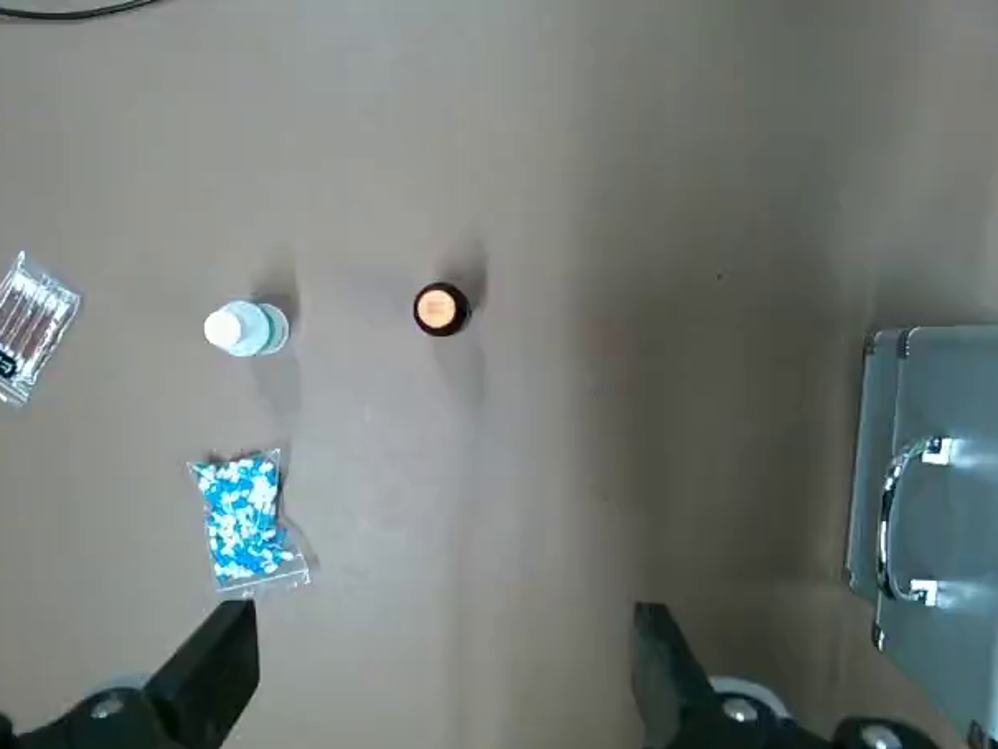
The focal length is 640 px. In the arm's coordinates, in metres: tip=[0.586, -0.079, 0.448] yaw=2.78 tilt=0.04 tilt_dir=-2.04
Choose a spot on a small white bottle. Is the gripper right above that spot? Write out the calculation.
Small white bottle: pixel (243, 329)
Where the gripper would land: (480, 416)
Gap right in the picture: about -0.188 m
Gap up in the picture: about 0.082 m
Picture right, in the arm's axes = (cos(yaw), sin(yaw)) = (cos(2.78), sin(2.78)) = (-0.935, 0.354)
Picture up, in the arm's axes = (-sin(yaw), cos(yaw)) = (-0.354, -0.935)
Move = gap right * picture right + gap up * picture up = -0.188 * (-0.935, 0.354) + 0.082 * (-0.354, -0.935) = (0.147, -0.143) m
Target = tip + move = (0.586, -0.079) + (0.147, -0.143) = (0.733, -0.222) m
Length of the move = sqrt(0.147^2 + (-0.143)^2) = 0.205 m
Lined up (within 0.02 m)? 0.205 >= 0.02, so no
